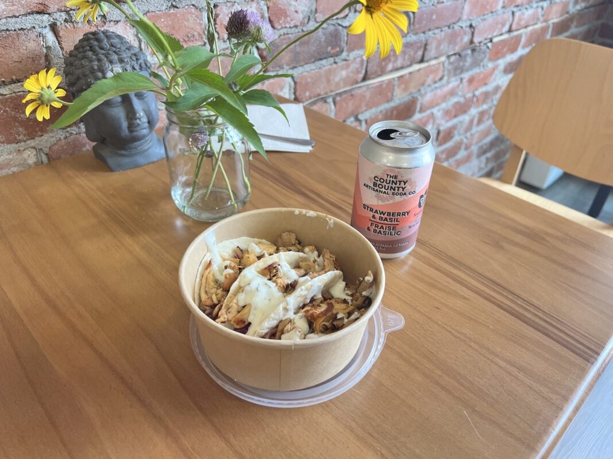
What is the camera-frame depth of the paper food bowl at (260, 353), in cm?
37.9
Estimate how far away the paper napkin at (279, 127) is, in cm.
77.1
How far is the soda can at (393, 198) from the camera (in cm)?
47.5
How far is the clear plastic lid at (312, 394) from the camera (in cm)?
39.8
